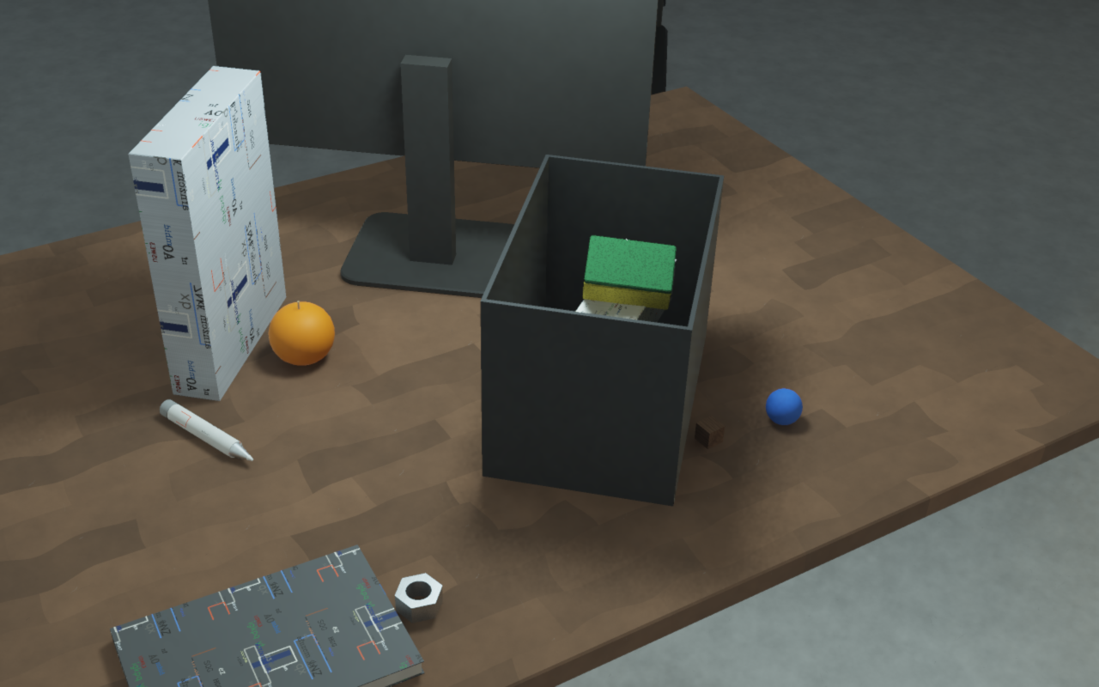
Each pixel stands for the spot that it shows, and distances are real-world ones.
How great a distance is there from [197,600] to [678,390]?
484mm

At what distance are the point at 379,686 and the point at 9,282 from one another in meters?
0.81

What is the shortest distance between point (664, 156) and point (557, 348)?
0.76 meters

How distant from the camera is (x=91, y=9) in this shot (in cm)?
437.0

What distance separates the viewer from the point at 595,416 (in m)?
1.29

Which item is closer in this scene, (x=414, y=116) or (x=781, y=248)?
(x=414, y=116)

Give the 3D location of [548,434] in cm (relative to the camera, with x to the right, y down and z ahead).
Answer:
(-0.1, 9.1, 131.4)

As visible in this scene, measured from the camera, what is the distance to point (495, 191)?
72.64 inches

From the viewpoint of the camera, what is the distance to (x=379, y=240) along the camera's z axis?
1.71 m

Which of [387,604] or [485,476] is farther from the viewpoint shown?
[485,476]

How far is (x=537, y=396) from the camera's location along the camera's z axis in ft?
4.23

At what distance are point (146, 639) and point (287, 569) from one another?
140 mm

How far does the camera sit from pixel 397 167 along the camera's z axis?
189.5 centimetres

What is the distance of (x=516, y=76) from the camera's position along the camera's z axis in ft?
5.04

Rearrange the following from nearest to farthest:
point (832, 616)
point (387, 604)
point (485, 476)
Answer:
1. point (387, 604)
2. point (485, 476)
3. point (832, 616)

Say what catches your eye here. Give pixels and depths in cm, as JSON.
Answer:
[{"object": "book", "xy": [276, 633], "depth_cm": 116.7}, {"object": "box", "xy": [210, 229], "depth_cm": 136.9}]

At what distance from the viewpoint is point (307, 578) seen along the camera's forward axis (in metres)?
1.22

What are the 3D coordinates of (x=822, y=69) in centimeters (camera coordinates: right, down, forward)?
(85.6, -85.9, 411.6)
